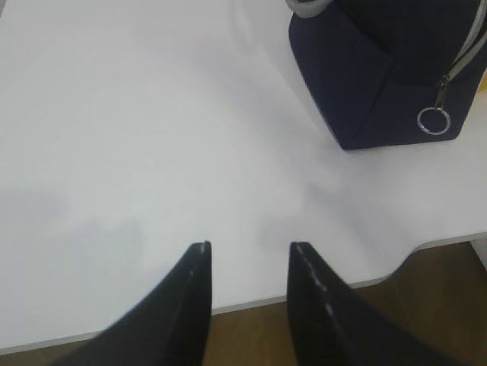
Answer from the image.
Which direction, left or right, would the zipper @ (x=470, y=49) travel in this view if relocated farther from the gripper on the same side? Right
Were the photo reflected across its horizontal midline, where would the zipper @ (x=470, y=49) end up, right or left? Right
